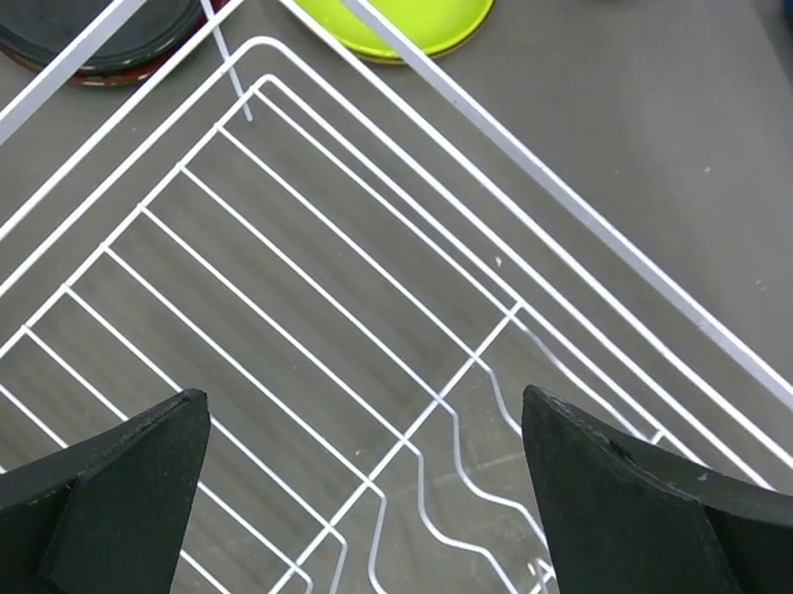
How far ahead of the fingertips is the lime green plate at <436, 26>, measured along the gripper's pointing direction?
[a] 63.2 cm
[b] 278.9 cm
[c] 30.0 cm
[d] 132.7 cm

c

am I lined up on the lime green plate at <436, 26> to within 2 cm
[a] No
[b] Yes

a

